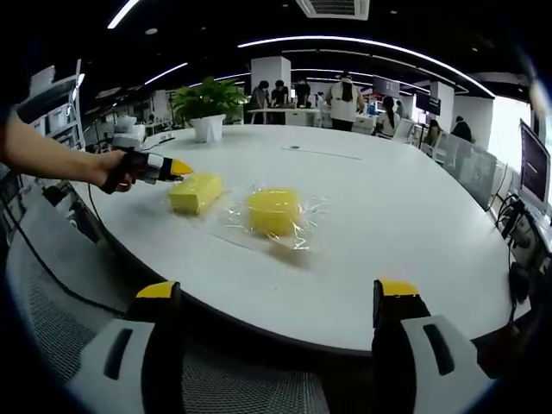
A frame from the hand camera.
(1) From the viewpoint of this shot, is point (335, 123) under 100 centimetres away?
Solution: no
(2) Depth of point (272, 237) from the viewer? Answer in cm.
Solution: 25.5 centimetres
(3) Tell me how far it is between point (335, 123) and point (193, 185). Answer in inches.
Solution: 106.5 inches
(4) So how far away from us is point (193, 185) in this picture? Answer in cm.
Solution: 31.0 centimetres
